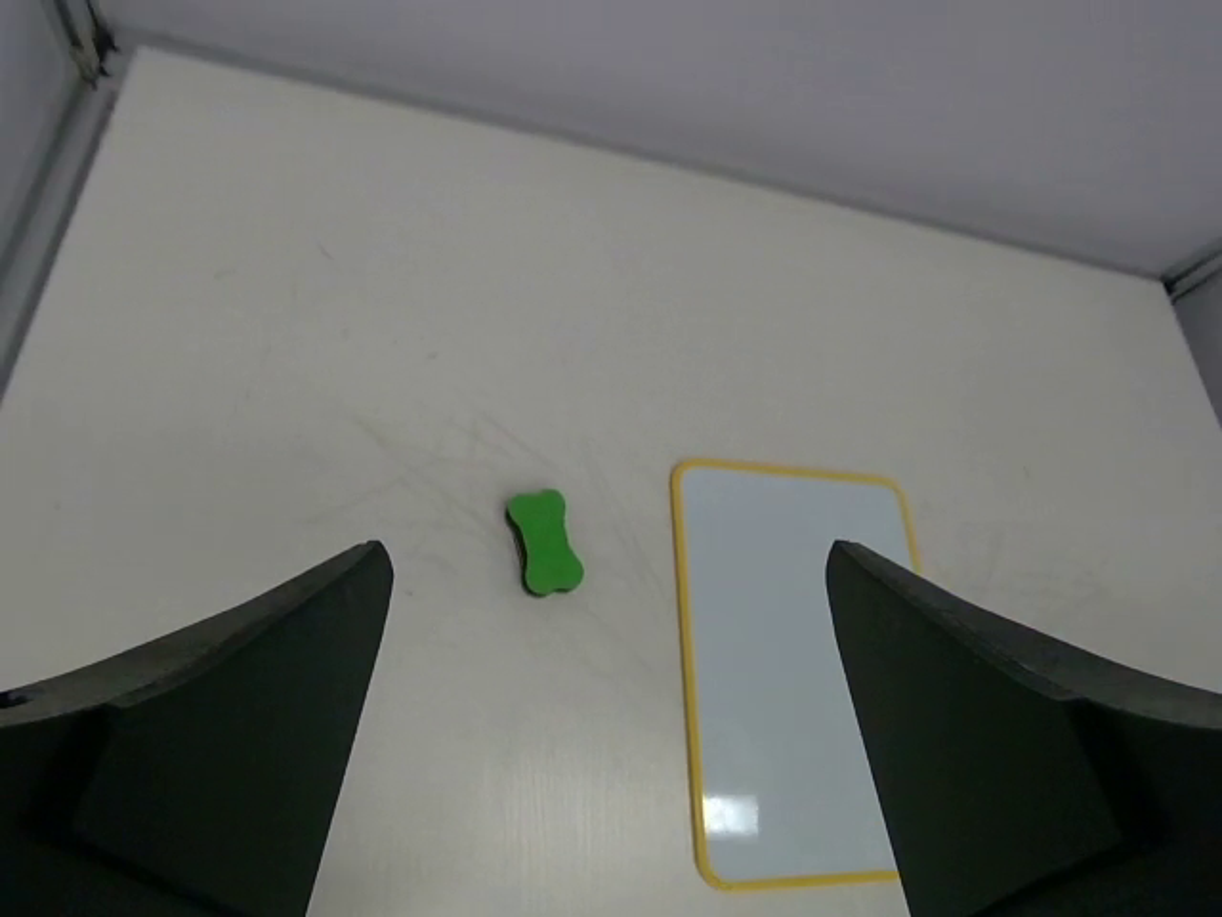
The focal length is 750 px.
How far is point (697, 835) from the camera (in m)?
0.478
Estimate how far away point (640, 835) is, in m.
0.468
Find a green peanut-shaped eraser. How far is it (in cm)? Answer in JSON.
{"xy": [554, 568], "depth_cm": 51.1}
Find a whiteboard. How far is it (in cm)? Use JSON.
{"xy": [787, 812], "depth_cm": 50.0}
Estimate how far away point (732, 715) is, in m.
0.516
